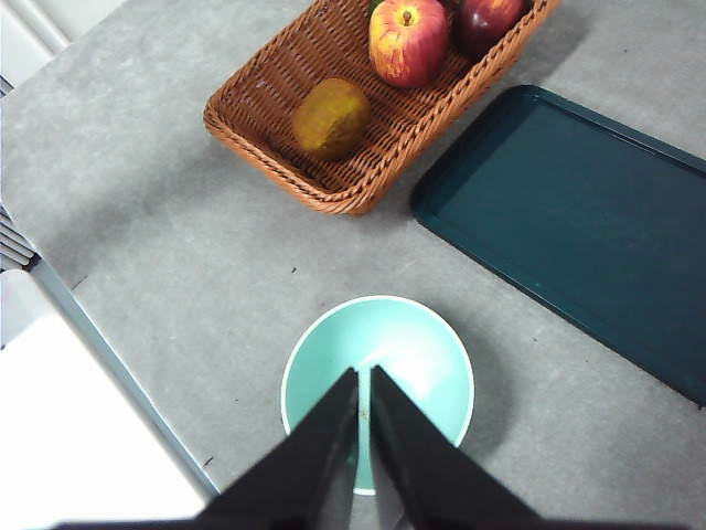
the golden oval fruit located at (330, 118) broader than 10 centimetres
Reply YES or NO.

NO

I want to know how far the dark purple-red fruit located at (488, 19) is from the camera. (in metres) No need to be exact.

Maybe 0.41 metres.

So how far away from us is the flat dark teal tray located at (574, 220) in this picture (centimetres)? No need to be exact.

About 38 centimetres from the camera.

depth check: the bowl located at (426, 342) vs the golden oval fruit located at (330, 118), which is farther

I think the golden oval fruit.

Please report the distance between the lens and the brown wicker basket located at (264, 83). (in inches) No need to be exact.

18 inches from the camera.

